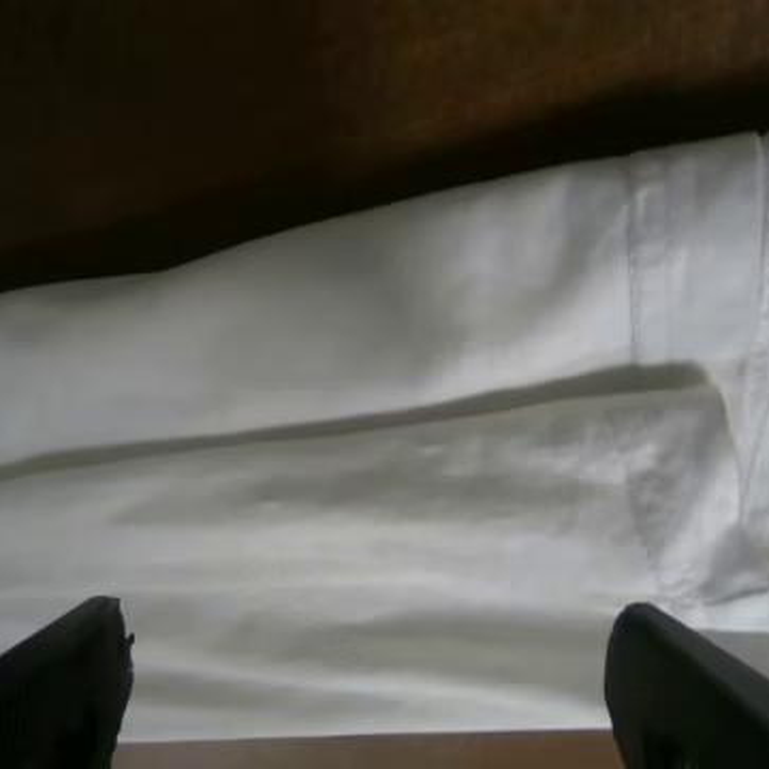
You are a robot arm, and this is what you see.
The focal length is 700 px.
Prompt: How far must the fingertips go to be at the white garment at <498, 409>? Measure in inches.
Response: 2.5 in

